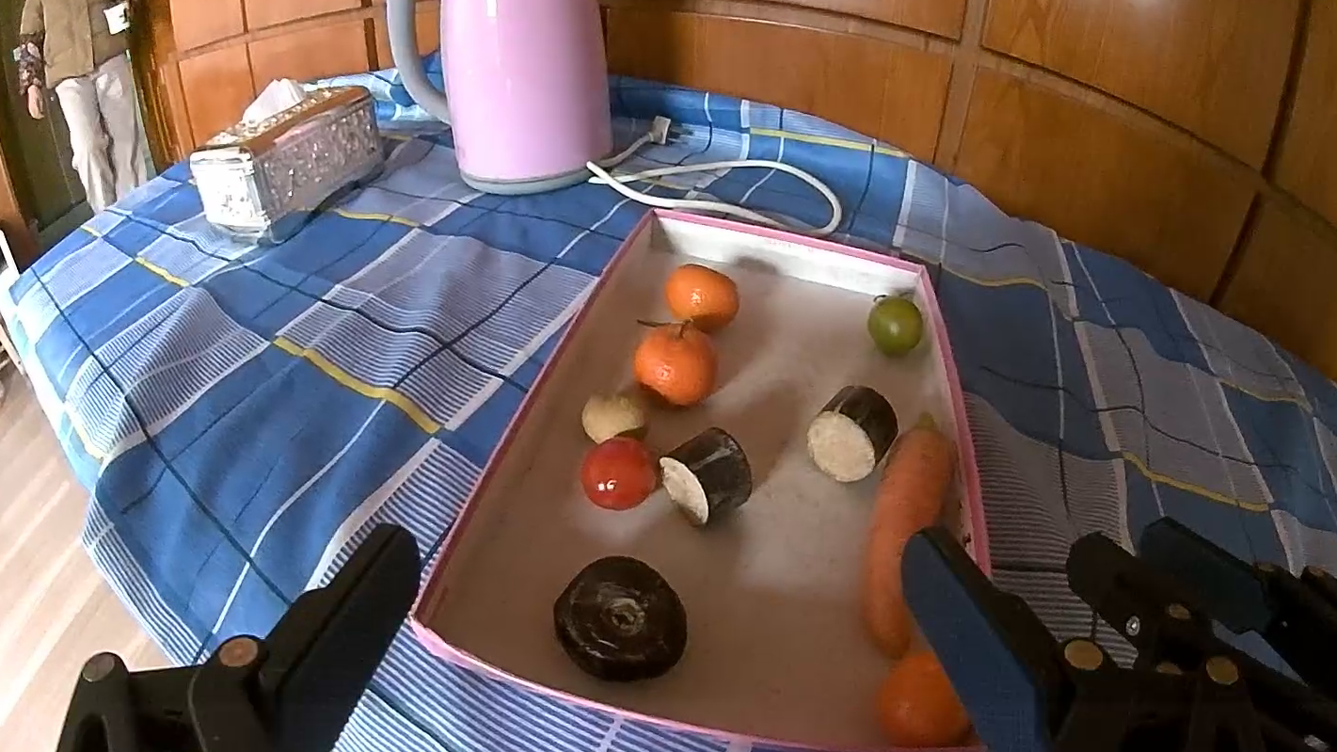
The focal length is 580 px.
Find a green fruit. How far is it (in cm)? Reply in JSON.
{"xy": [897, 328], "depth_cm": 30.6}
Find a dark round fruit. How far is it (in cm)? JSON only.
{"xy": [619, 621], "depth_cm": 16.8}
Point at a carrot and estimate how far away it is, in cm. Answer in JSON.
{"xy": [912, 489], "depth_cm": 21.2}
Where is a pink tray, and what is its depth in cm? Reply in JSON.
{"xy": [782, 664], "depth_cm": 17.9}
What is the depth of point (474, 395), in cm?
28.0
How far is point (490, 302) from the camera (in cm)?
34.4
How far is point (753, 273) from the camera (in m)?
0.376
